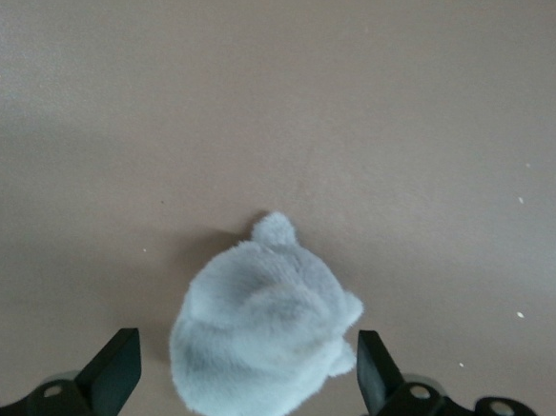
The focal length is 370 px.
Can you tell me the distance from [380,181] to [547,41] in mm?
148

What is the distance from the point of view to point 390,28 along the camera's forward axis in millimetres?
220

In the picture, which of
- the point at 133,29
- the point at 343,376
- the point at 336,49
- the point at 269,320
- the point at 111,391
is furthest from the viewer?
the point at 343,376

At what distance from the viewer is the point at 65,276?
19.3cm

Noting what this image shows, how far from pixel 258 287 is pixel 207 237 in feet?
0.185

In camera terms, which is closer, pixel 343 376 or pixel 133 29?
pixel 133 29

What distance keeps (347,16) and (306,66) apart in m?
0.038

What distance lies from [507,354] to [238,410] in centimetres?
21.2

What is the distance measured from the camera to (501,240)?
253 millimetres

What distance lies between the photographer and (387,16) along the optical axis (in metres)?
0.218

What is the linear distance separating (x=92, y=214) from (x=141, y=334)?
7.2cm

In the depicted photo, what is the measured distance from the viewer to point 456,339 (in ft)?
0.833

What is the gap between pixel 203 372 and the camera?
0.159 metres

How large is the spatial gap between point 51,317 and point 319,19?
0.723 ft

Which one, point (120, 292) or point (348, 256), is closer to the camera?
point (120, 292)

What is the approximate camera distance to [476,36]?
0.233 metres

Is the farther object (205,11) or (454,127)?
(454,127)

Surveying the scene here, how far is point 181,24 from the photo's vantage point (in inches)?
7.62

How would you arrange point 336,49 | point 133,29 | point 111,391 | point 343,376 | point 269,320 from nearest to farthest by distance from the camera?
point 111,391
point 269,320
point 133,29
point 336,49
point 343,376

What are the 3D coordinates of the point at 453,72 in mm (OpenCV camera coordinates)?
(110, -85, 232)

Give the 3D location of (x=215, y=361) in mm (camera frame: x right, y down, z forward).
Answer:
(-27, 67, 159)

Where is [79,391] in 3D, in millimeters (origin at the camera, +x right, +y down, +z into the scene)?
(-57, 53, 103)

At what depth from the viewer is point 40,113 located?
7.19 inches
